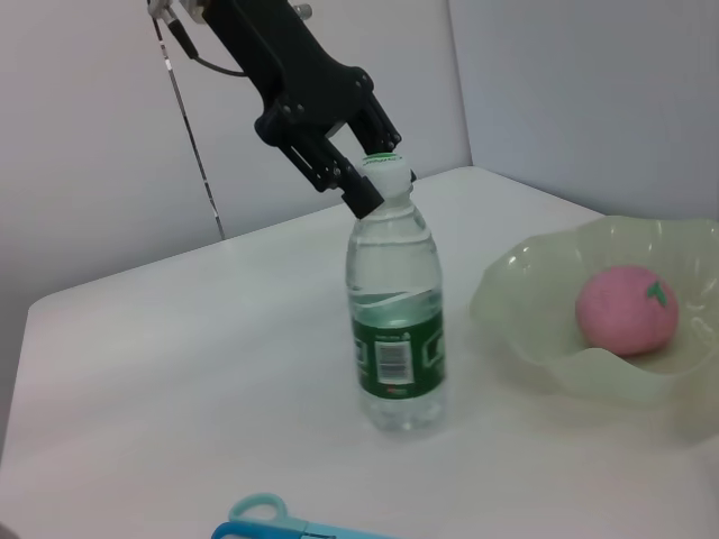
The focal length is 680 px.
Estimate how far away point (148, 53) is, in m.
0.794
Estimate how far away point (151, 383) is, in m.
0.582
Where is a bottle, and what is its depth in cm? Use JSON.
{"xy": [394, 327], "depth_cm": 43.2}
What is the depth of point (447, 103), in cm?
92.3
